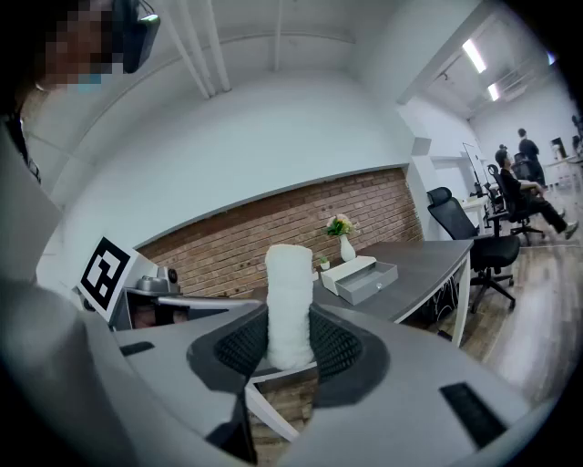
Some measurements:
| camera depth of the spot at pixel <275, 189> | 96.7 cm |
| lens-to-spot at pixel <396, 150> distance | 113.9 cm |
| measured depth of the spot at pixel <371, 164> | 108.1 cm |
